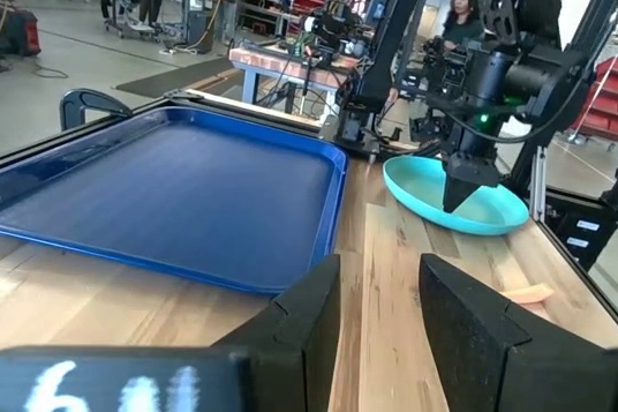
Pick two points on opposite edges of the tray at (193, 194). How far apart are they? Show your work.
True size ≈ 35.7 cm
Opposite edges: (34, 155), (336, 227)
Size in the image = √((336 - 34)² + (227 - 155)²) = 310 px
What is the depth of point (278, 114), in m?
0.87
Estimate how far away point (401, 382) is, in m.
0.30
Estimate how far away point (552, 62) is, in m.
0.36
